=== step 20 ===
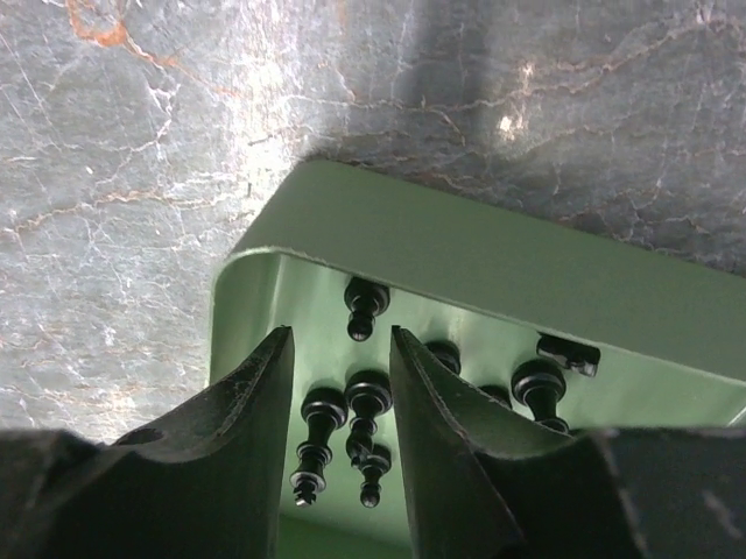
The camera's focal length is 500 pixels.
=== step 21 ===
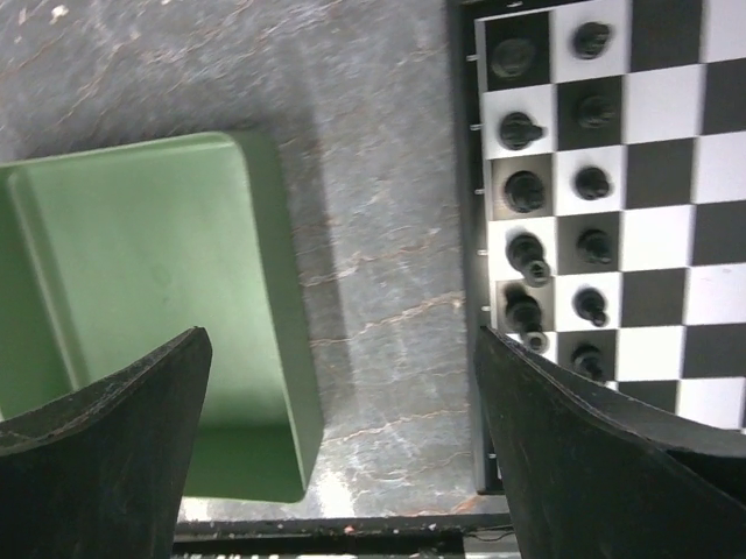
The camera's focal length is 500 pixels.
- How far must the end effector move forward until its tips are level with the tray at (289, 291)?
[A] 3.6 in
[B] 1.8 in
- A
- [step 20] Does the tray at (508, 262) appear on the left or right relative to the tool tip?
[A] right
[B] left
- A
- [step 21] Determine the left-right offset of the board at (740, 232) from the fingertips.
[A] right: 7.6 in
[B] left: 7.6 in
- A
